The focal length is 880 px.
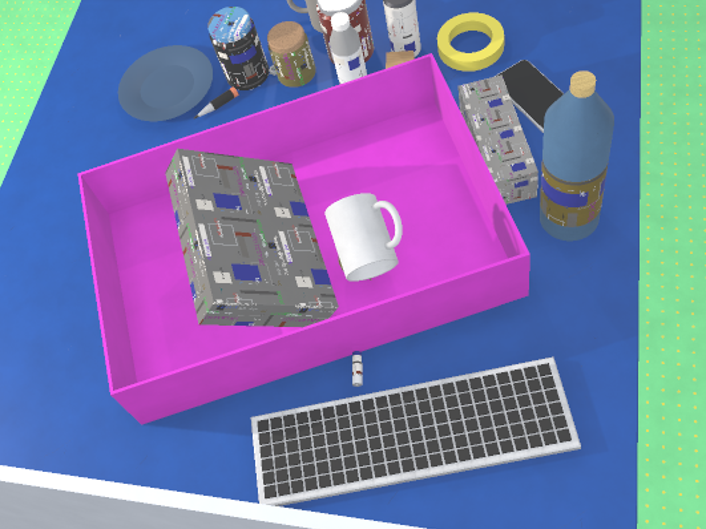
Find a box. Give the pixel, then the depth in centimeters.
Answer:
(247, 242), 127.0 centimeters

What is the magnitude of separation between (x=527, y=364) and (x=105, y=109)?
0.910 metres

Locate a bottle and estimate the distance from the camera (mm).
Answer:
[346,49], 1451 mm

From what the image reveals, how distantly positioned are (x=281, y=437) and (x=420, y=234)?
384 millimetres

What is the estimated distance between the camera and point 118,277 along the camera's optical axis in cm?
141.8

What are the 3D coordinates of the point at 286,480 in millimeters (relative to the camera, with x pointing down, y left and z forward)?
(294, 91, 1198)

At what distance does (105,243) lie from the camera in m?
1.402

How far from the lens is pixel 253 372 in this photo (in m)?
1.251

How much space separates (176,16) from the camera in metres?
1.712

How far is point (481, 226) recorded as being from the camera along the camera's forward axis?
4.475ft

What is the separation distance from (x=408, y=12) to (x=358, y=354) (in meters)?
0.588

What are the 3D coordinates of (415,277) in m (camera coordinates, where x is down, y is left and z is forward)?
(0.019, -0.094, 1.338)

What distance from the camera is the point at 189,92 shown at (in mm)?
1599

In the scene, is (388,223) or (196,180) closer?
(196,180)

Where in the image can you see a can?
(402, 19)

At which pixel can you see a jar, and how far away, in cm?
(238,48), 148.7 cm

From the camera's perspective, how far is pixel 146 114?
1576 millimetres

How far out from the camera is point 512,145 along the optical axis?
134.9 cm

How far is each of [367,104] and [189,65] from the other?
393 mm
